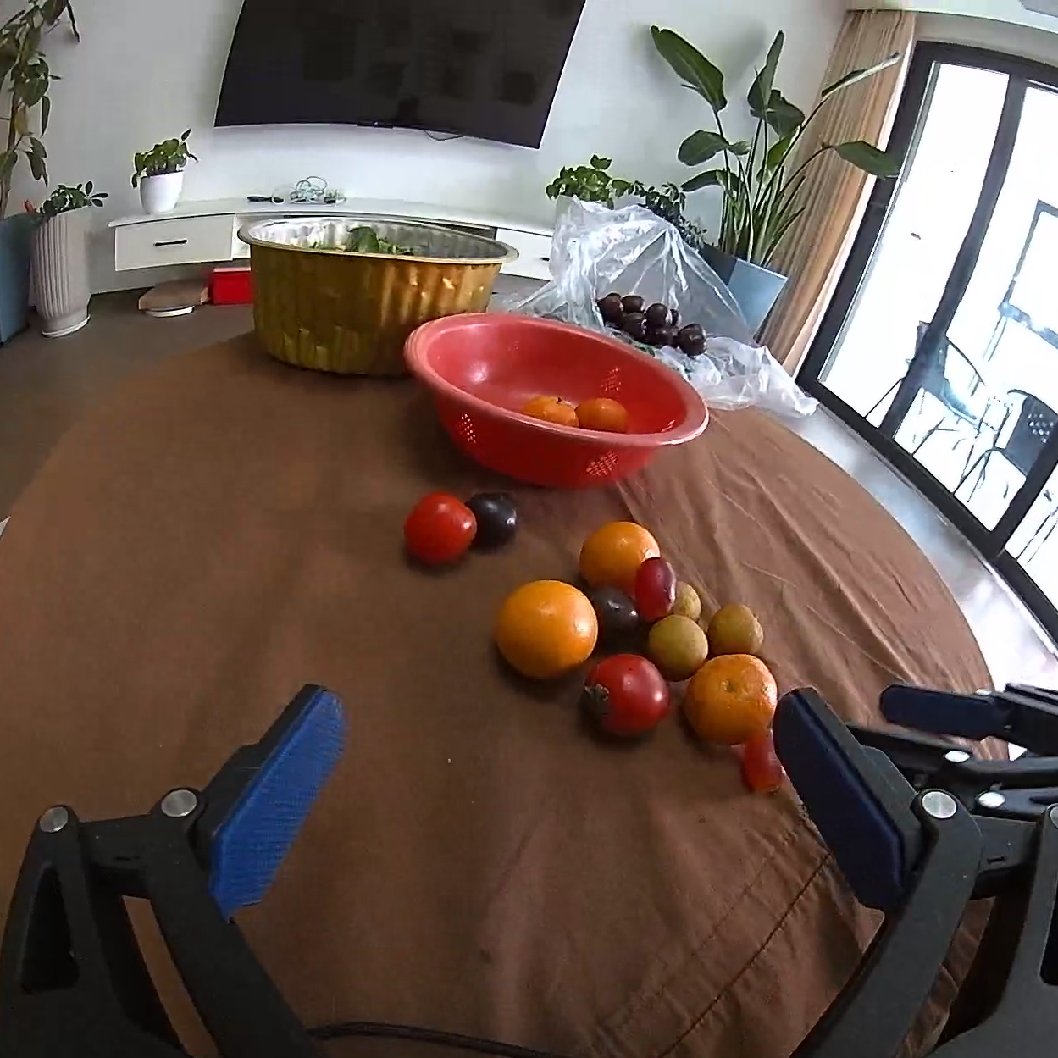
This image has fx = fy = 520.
At what distance from the camera does the large orange at pixel (547, 621) appear? Round it. Answer in a sentence. -> Along the camera's viewing axis, the large orange at pixel (547, 621) is 19 cm out.
How wide should I open the fingers to get around the large orange at pixel (547, 621)? Round it. Answer in a sentence. -> From the image, the width of the large orange at pixel (547, 621) is estimated at 4 cm.
Next, the distance between the large orange at pixel (547, 621) and the red bowl at pixel (481, 365). Round it. Answer in a sentence. -> Between the large orange at pixel (547, 621) and the red bowl at pixel (481, 365), the distance is 25 cm.
How far away from the viewer does the red bowl sit? Round it. Answer in a sentence. -> From where the picture was taken, the red bowl is about 37 cm away.
